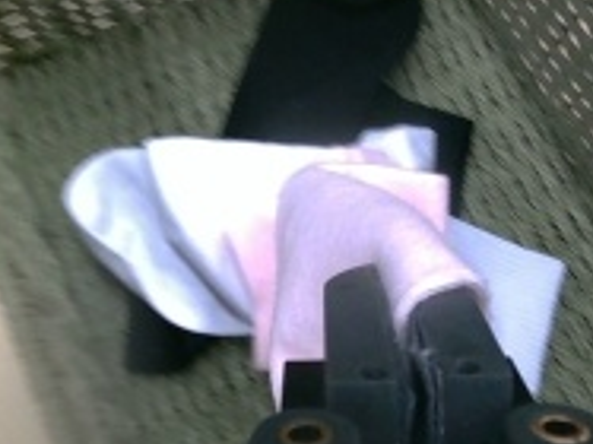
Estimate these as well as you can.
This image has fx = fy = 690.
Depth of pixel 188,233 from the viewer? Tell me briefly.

Somewhere near 290 mm.

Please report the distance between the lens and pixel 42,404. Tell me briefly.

Its depth is about 194 mm.

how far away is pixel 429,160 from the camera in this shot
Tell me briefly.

I'd estimate 316 mm.

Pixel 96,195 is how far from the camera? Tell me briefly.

304 mm.

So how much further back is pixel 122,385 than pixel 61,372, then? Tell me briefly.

It's 98 mm deeper.

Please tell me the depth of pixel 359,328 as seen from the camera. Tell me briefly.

Around 89 mm.

